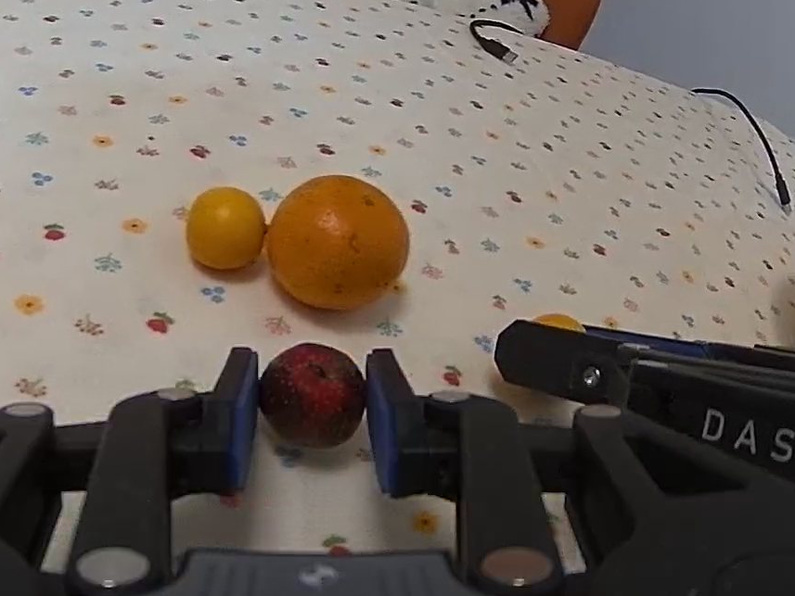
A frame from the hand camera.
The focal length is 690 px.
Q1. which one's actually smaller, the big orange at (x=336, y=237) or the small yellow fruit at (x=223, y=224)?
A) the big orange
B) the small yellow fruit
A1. B)

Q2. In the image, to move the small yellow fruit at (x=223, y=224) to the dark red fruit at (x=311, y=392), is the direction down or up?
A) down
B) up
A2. A)

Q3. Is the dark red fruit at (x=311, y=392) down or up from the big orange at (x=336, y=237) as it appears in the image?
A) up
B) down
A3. B)

